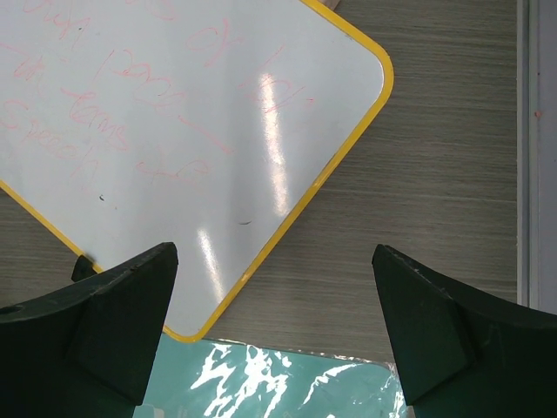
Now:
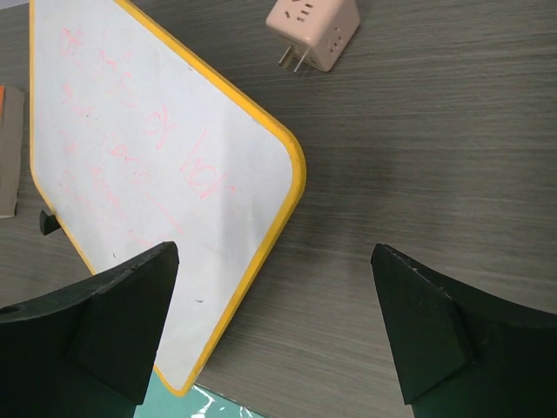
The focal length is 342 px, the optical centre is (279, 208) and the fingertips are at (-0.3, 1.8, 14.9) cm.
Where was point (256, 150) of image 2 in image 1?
[344, 63]
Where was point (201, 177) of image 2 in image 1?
[269, 92]
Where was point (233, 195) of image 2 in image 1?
[310, 107]
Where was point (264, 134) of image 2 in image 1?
[356, 48]
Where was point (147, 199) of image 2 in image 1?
[179, 123]
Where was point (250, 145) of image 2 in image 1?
[337, 59]
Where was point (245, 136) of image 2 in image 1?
[333, 50]
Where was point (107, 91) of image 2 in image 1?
[126, 2]
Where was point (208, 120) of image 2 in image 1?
[288, 35]
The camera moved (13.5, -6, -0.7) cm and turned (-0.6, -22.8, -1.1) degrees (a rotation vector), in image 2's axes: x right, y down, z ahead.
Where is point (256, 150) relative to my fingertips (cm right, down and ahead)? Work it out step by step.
Match in image 1: (344, 63)
Lens distortion: small
Without the rotation = (344, 63) rotated by (0.6, 22.8, 1.1) degrees = (510, 35)
Shift in x = 510 - 256 = 254 px
Pixels from centre = 510 - 279 = 231 px
Depth = (focal length · move right - pixels from centre · move ahead) / shift = (342 · 13.5 - 231 · (-0.7)) / 254 = (4617 - (-161.7)) / 254 = 4778.7 / 254 = 18.8 cm
Right of the camera = (x - centre x) · depth / focal length = (256 - 279) · 18.8 / 342 = -1.3 cm
Down from the camera = (y - centre y) · depth / focal length = (150 - 208) · 18.8 / 342 = -3.2 cm
From the fingertips = (right, down, depth) - fingertips = (-1.3, -3.2, 18.8) - (-0.3, 1.8, 14.9) = (-1.0, -5.0, 3.9) cm
If I closed now, would that point be between the fingertips? no
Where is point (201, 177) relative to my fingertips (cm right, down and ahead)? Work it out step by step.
Match in image 1: (269, 92)
Lens distortion: small
Without the rotation = (269, 92) rotated by (0.6, 22.8, 1.1) degrees = (414, 80)
Shift in x = 414 - 201 = 213 px
Pixels from centre = 414 - 279 = 135 px
Depth = (focal length · move right - pixels from centre · move ahead) / shift = (342 · 13.5 - 135 · (-0.7)) / 213 = (4617 - (-94.5)) / 213 = 4711.5 / 213 = 22.1 cm
Right of the camera = (x - centre x) · depth / focal length = (201 - 279) · 22.1 / 342 = -5.0 cm
Down from the camera = (y - centre y) · depth / focal length = (177 - 208) · 22.1 / 342 = -2.0 cm
From the fingertips = (right, down, depth) - fingertips = (-5.0, -2.0, 22.1) - (-0.3, 1.8, 14.9) = (-4.7, -3.8, 7.2) cm
If I closed now, would that point be between the fingertips? no
